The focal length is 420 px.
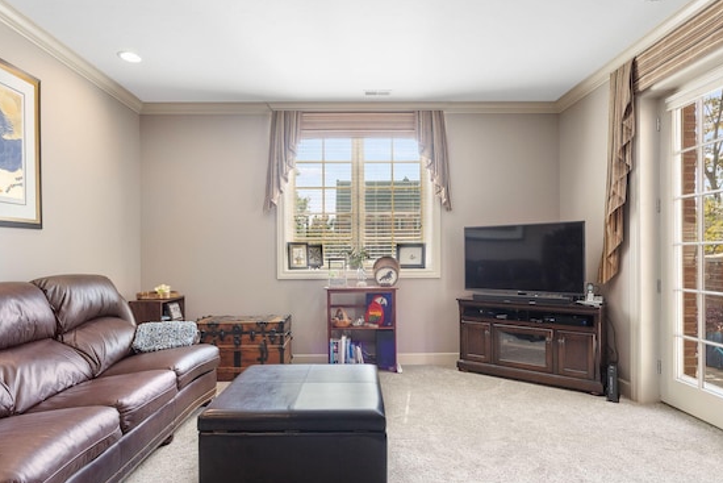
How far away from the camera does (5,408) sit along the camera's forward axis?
2043 millimetres

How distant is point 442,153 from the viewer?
4490 mm

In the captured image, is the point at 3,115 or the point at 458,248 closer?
the point at 3,115

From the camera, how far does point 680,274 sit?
310 cm

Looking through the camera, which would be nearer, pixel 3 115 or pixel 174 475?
pixel 174 475

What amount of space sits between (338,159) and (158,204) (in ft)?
6.56

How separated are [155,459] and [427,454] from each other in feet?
5.30

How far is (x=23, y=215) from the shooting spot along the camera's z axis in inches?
116

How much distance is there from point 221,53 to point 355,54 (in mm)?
1055

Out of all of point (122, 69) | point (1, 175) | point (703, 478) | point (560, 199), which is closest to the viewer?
point (703, 478)

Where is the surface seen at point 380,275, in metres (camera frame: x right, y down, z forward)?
(0.21, 0.36, 4.39)

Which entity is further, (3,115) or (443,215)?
(443,215)

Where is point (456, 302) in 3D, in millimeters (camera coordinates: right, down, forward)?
(1054, 669, 4544)

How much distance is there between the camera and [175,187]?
4545 mm

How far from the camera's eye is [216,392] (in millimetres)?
3509

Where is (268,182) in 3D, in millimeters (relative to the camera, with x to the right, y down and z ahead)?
(-983, -626, 4484)

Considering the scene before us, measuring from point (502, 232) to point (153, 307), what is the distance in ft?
11.3

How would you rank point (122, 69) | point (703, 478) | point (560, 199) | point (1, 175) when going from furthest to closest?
point (560, 199)
point (122, 69)
point (1, 175)
point (703, 478)

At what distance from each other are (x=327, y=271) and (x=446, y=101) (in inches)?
87.2

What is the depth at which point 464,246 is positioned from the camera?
14.6 ft

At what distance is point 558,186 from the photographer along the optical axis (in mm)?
4536

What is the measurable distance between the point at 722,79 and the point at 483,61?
1.63 m

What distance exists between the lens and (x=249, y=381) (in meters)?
2.50
